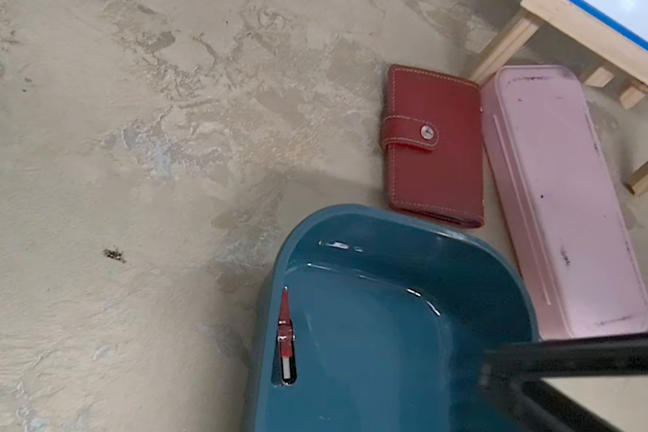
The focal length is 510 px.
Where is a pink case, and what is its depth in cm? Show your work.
Position in the image: (542, 145)
Endpoints: (505, 220), (613, 187)
Apparent span = √((613 - 505)² + (220 - 187)²) = 113 px
Physical span ≈ 8.9 cm
Depth = focal length × physical span / apparent span = 510 × 8.9 / 113 = 40.2 cm
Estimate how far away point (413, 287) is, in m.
0.343
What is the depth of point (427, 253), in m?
0.305
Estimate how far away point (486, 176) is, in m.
0.390
